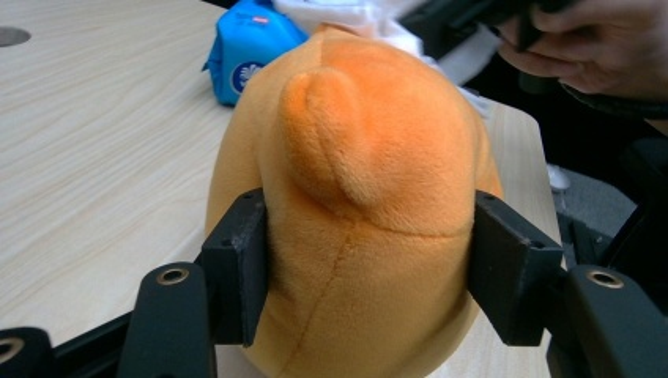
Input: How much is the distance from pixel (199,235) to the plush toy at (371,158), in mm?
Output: 155 millimetres.
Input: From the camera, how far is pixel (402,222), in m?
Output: 0.074 metres.
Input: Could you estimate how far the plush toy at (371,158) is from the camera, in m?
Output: 0.072 metres.
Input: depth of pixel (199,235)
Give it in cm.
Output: 19.7 centimetres.
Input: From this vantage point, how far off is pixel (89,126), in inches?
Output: 9.7 inches.
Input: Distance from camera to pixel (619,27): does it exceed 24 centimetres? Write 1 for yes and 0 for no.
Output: 0
